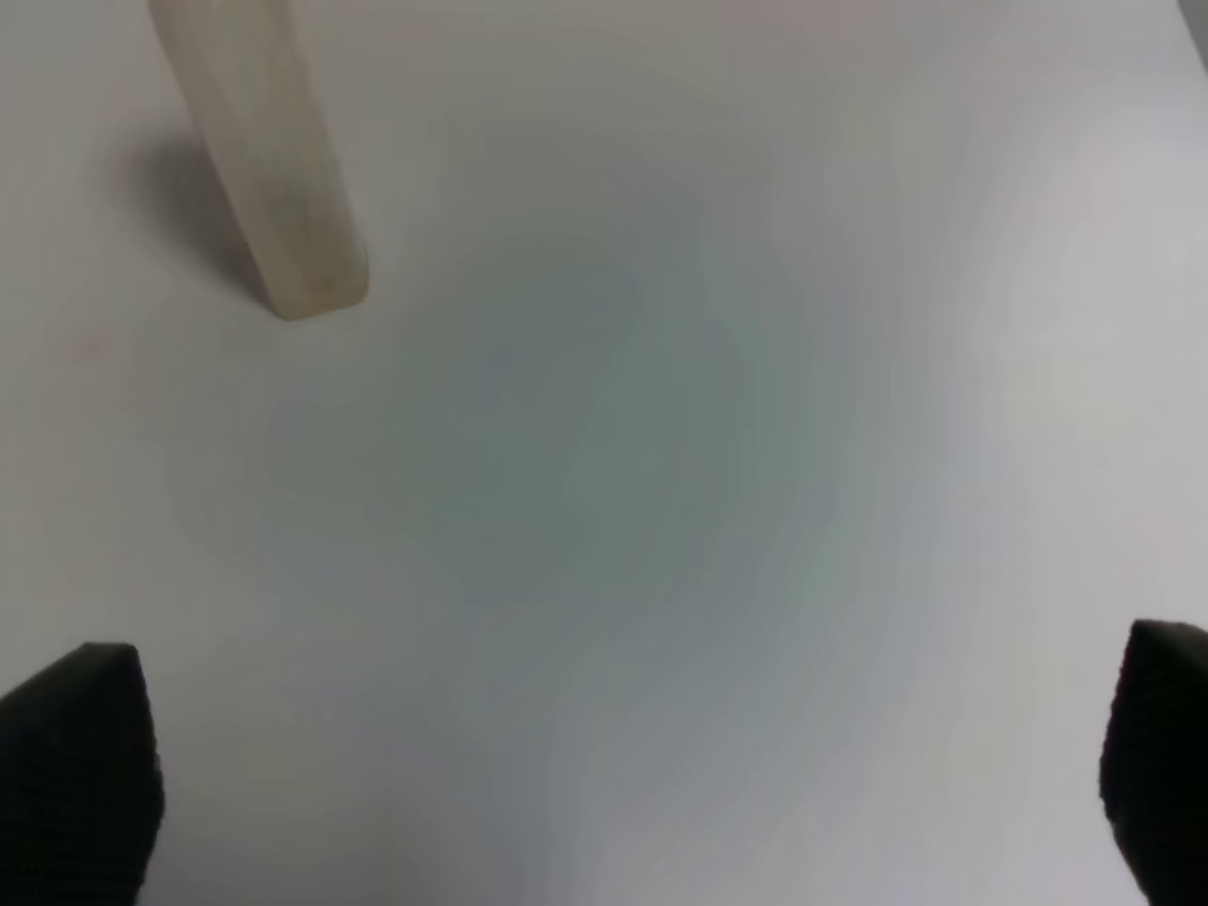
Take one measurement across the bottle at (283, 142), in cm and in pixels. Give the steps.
Physical size ~ 4.1 cm
Endpoints: (213, 164), (325, 130)
Size in the image = sqrt((325 - 213)**2 + (164 - 130)**2) = 117 px
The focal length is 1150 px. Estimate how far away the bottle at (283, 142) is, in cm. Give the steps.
Depth = focal length * physical size / size in the image = 1150 * 4.1 / 117 = 40.3 cm
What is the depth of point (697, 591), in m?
0.389
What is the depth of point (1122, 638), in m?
0.382
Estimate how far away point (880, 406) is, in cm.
44.1
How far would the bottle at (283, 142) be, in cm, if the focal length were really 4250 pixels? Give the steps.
Depth = focal length * physical size / size in the image = 4250 * 4.1 / 117 = 148.9 cm
